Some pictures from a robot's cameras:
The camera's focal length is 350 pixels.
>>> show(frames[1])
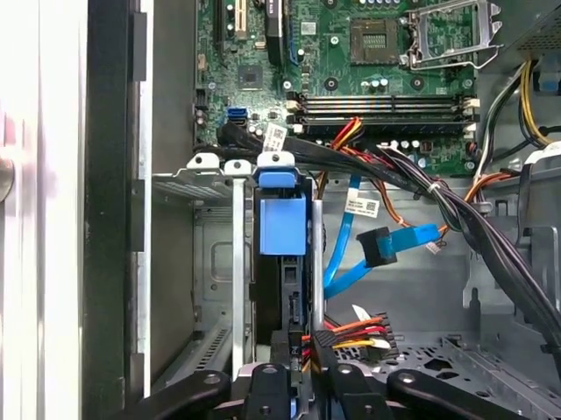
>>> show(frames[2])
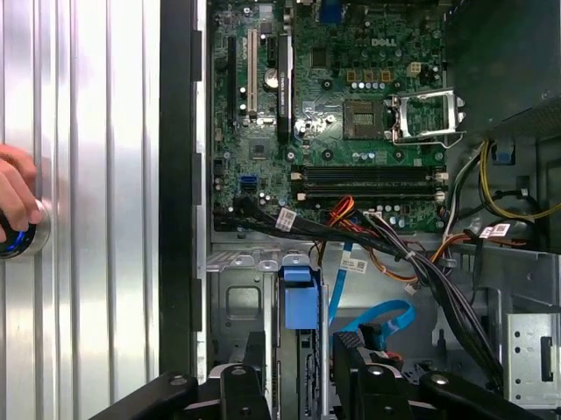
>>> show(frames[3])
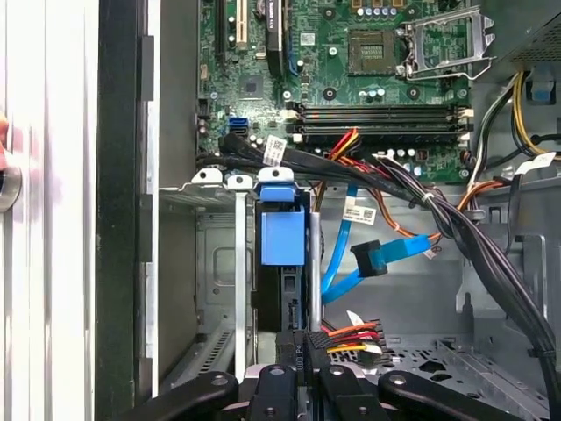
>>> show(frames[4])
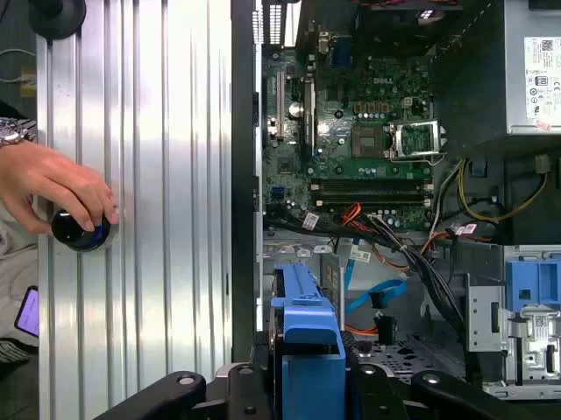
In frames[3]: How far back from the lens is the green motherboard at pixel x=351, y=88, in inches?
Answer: roughly 12.3 in
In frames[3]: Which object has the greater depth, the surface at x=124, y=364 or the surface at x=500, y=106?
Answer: the surface at x=500, y=106
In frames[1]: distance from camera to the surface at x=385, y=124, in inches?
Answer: roughly 11.0 in
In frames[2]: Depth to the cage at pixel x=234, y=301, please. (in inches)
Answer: roughly 14.7 in
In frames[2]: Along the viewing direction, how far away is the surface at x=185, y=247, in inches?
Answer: roughly 8.0 in
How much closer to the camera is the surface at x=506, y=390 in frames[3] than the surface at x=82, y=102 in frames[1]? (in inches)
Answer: 4.5 in
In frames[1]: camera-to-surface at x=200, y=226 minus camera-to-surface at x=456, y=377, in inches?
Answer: roughly 2.9 in
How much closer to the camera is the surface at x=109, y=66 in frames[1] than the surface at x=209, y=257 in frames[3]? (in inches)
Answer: 7.0 in
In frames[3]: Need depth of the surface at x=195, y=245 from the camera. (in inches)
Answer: roughly 12.9 in
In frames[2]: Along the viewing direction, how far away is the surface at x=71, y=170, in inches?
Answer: roughly 14.9 in
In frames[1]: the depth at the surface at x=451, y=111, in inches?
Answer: roughly 11.4 in
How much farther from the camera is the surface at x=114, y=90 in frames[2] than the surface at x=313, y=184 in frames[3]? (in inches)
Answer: 4.6 in
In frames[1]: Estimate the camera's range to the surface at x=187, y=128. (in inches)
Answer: roughly 10.9 in
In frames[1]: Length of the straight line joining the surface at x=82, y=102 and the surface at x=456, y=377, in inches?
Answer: roughly 15.7 in
